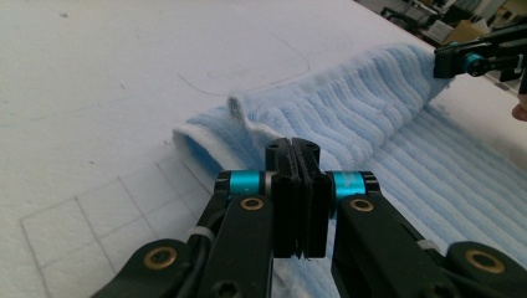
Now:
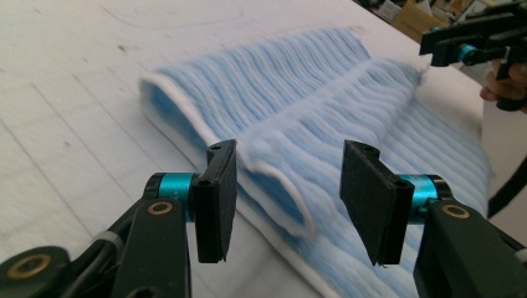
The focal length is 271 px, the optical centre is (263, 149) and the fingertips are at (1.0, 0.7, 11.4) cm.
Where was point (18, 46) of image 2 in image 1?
[106, 131]
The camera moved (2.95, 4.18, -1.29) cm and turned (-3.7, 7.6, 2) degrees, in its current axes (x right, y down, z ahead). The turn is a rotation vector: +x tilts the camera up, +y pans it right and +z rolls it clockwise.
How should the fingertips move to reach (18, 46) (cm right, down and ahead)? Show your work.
Match in image 1: (106, 131)
Lens distortion: small
Corrected for the turn = (106, 131) rotated by (3.7, -7.6, -2) degrees = (52, 117)
Disparity in y = 117 − 46 = 71 px
Pixels from centre = 117 − 149 = -32 px
Depth = (focal length × move down − pixels from centre × move ahead) / disparity = (271 × 4.18 − (-32) × (-1.29)) / 71 = (1132.78 − 41.28) / 71 = 1091.5 / 71 = 15.4 cm
Right of the camera ≈ -14.1 cm
Down from the camera ≈ -5.9 cm
From the fingertips = (right, down, depth) − fingertips = (-14.1, -5.9, 15.4) − (1.0, 0.7, 11.4) = (-15.1, -6.6, 4.0) cm
If I closed now, would that point be between the fingertips? no
